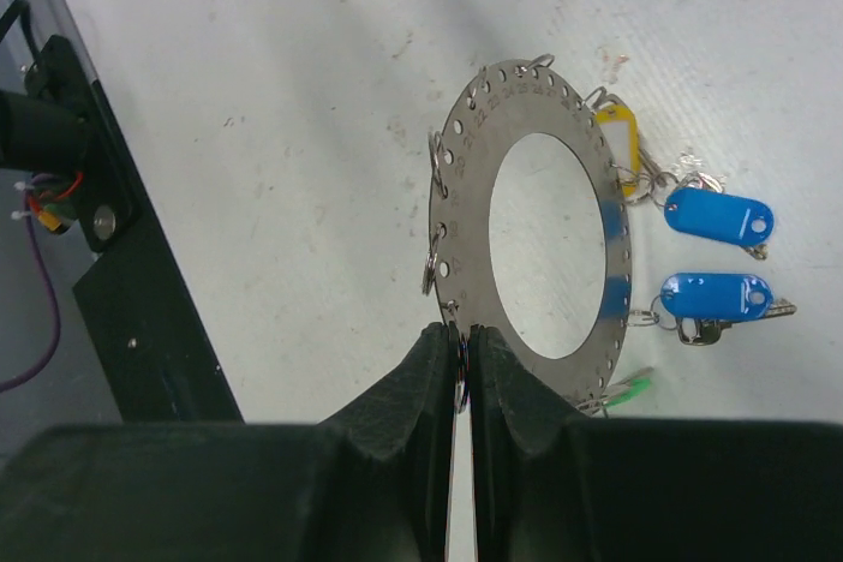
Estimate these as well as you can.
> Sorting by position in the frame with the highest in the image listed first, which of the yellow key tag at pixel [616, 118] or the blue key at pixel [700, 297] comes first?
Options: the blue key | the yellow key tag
the yellow key tag
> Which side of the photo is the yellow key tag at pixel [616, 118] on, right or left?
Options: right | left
right
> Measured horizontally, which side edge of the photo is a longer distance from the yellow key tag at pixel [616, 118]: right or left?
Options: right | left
left
